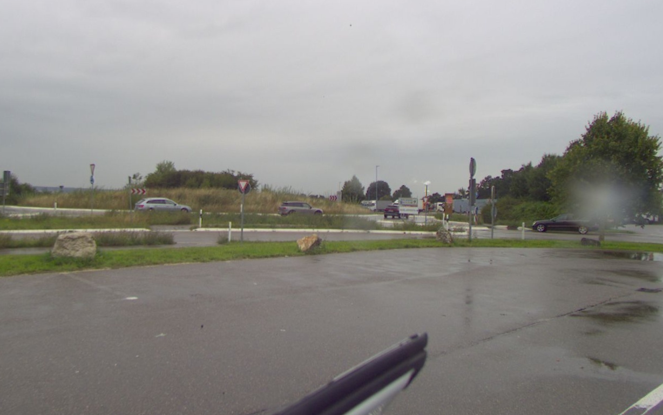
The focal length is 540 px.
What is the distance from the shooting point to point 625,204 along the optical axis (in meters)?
25.2

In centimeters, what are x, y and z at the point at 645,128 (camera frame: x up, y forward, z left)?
(312, 2401, -1266)

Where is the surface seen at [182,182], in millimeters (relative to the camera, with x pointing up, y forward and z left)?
(2987, 65139, 18696)

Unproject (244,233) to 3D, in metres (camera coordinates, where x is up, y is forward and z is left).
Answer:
(-1.50, 31.76, 5.25)

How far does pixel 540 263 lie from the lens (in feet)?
43.7

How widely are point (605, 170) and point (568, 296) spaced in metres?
17.5

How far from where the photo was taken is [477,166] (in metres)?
19.2

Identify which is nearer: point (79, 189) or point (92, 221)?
point (92, 221)

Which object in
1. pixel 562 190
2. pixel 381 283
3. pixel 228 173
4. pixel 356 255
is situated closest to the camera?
pixel 381 283

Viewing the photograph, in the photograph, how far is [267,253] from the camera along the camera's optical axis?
12.7 m

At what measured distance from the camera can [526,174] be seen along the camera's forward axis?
63949mm

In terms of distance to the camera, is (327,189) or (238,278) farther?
(327,189)

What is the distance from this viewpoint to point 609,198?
24.8 metres

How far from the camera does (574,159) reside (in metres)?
25.2

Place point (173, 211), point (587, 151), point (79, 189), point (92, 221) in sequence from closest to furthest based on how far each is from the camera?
point (587, 151)
point (92, 221)
point (173, 211)
point (79, 189)

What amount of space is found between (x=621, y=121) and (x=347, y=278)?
19700 millimetres

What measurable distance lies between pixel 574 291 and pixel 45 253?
956 centimetres

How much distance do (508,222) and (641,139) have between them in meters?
26.3

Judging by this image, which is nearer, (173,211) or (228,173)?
(173,211)

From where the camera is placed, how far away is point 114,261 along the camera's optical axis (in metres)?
10.3

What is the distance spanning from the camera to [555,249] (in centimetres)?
1758

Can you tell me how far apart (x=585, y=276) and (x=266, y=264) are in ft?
20.7

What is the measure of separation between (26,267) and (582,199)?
2355cm
